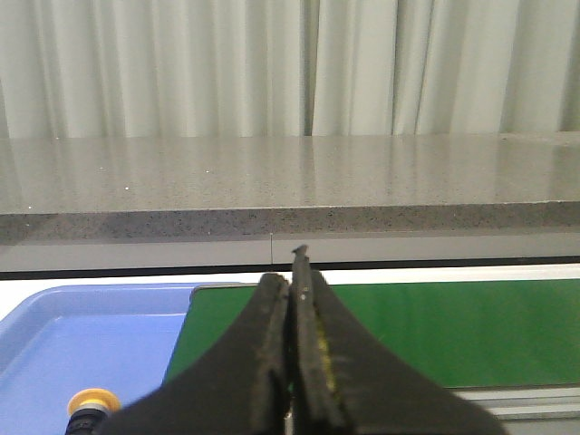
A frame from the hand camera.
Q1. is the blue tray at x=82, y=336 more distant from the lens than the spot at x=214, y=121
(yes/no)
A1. No.

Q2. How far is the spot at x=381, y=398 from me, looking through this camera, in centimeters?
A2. 6.3 centimeters.

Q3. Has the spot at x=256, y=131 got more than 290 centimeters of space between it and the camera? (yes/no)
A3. No.

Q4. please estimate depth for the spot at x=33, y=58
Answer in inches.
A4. 43.6 inches.

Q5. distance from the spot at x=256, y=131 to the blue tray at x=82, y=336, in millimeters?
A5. 797 millimeters.

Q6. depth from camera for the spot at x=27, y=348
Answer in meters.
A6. 0.457 meters.

